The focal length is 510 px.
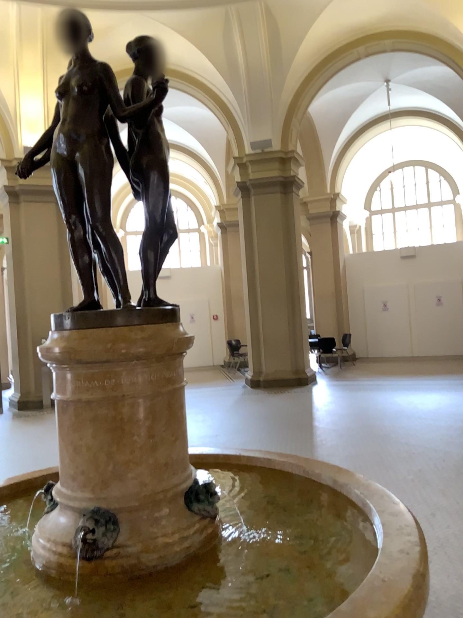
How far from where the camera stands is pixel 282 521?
2.00m

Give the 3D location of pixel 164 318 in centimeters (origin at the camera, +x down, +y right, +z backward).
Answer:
(4, -23, -174)

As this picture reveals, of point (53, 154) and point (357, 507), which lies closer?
point (53, 154)

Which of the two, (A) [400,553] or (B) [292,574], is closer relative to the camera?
(A) [400,553]

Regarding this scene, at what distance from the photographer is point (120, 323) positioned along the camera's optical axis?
1628 millimetres

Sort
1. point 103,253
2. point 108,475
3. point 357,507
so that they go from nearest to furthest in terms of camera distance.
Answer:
point 108,475 < point 103,253 < point 357,507

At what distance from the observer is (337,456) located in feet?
15.0

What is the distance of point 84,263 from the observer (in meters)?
1.73

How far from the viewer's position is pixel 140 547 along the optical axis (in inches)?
60.7

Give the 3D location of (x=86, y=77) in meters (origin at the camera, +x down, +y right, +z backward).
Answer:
(-0.74, -0.47, -1.65)

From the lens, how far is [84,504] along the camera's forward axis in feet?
5.32

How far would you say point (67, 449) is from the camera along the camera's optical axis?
5.42 ft

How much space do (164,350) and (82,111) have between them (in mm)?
810

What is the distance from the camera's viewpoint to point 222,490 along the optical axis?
74.7 inches

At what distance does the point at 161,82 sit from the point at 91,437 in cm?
118

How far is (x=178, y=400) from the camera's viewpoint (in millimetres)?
1773

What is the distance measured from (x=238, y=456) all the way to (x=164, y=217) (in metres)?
1.31

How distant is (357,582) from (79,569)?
82cm

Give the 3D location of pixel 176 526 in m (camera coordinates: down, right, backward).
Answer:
(0.70, -0.18, -1.63)

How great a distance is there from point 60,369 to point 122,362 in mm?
217

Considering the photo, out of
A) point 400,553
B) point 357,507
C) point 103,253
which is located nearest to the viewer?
point 400,553

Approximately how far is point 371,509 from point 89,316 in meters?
1.18

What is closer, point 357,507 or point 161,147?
point 161,147
